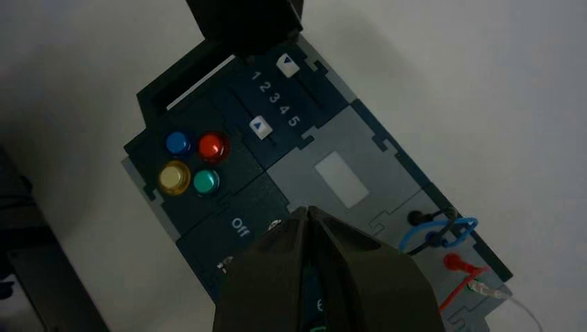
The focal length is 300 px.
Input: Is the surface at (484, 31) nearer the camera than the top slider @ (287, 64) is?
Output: no
